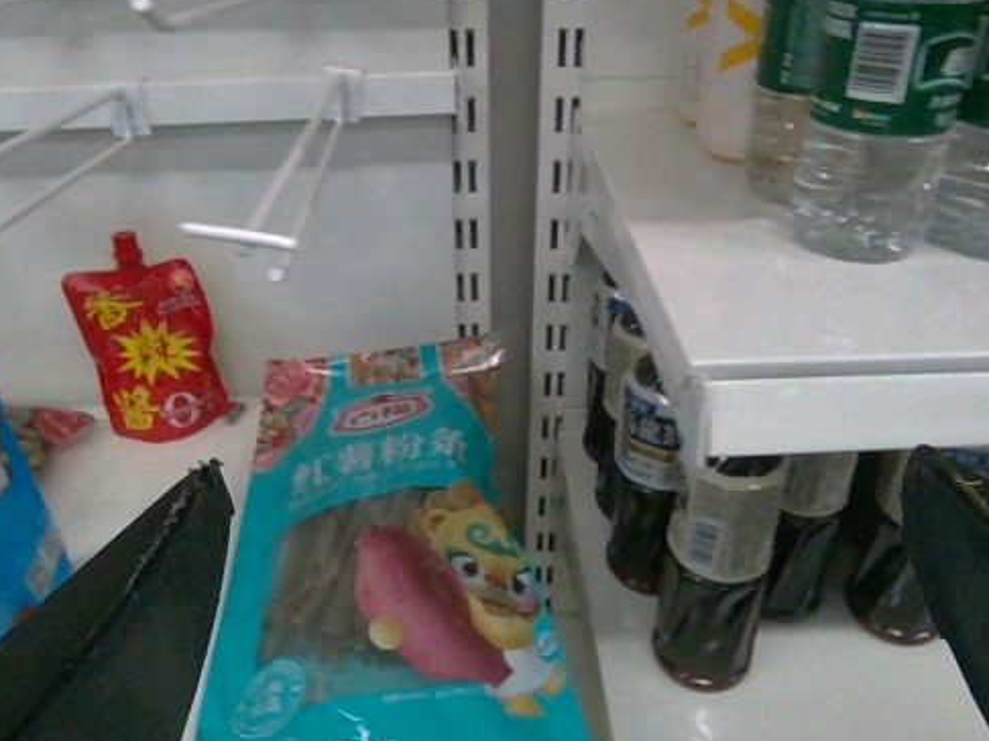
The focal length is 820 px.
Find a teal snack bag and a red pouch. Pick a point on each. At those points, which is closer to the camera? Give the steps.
Teal snack bag: at (410, 605), depth ≈ 45.3 cm
Red pouch: at (145, 347), depth ≈ 62.0 cm
Depths: 45.3 < 62.0
Closer: teal snack bag
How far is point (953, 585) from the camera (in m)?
0.091
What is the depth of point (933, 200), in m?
0.382
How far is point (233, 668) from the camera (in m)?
0.450
